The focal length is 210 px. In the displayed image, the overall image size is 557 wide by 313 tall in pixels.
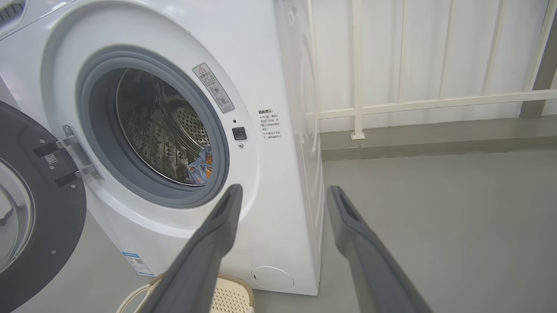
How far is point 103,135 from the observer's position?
1.468ft

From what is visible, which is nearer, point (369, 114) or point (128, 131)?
point (128, 131)

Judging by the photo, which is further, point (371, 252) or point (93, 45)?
point (93, 45)

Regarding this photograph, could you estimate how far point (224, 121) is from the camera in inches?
13.86

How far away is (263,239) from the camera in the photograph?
439 mm

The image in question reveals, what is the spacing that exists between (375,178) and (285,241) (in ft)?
2.131

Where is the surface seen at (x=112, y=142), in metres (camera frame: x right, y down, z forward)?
(-0.372, -0.032, 0.468)

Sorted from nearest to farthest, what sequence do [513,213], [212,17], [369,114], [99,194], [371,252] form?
[371,252], [212,17], [99,194], [513,213], [369,114]

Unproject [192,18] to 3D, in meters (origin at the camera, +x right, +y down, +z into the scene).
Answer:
(-0.112, -0.182, 0.273)

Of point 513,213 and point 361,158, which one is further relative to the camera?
point 361,158

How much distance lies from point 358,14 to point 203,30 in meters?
0.835

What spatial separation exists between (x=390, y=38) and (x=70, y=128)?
114.0cm

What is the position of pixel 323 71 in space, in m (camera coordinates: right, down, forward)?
(0.221, -0.414, 1.029)

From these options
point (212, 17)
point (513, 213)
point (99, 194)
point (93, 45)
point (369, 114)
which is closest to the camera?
point (212, 17)

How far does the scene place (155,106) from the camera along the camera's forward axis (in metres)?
0.676

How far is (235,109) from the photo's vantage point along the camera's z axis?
0.338 m

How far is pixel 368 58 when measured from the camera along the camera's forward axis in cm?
96.5

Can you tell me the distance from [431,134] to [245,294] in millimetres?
1093

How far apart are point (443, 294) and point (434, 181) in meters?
0.500

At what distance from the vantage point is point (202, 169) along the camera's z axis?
54.4 centimetres

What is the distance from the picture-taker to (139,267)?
629mm

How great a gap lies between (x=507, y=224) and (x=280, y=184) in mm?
727

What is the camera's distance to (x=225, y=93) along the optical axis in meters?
0.328
